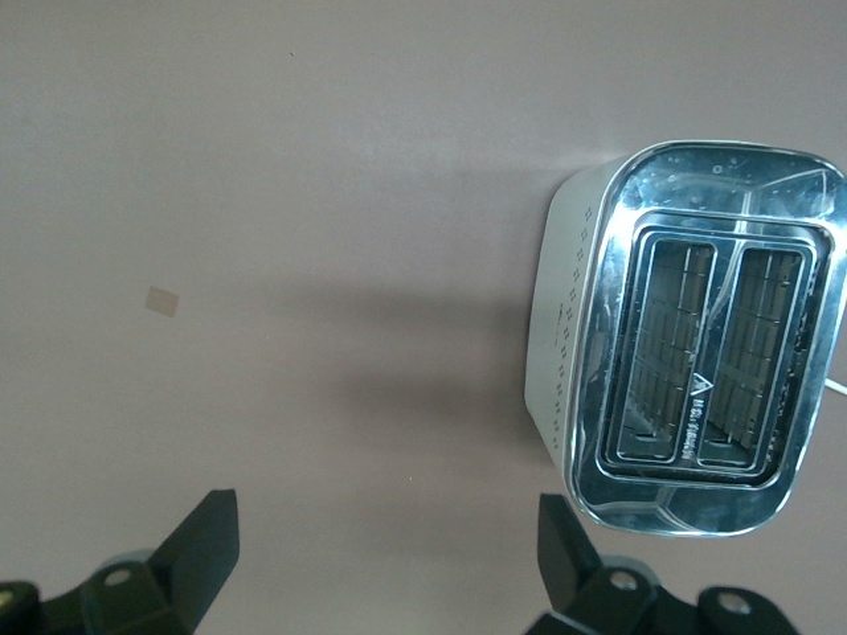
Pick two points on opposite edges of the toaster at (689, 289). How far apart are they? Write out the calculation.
Actual span: about 24.3 cm
Edge pixels: (659, 532), (708, 142)
Apparent span = sqrt((708 - 659)^2 + (532 - 142)^2) = 393 px
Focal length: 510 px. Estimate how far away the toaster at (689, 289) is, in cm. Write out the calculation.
Depth = focal length * actual span / apparent span = 510 * 24.3 / 393 = 31.5 cm
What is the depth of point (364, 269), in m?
0.485
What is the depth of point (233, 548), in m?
0.151
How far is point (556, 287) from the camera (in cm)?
38.5
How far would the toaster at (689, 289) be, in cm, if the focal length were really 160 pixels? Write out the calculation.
Depth = focal length * actual span / apparent span = 160 * 24.3 / 393 = 9.9 cm
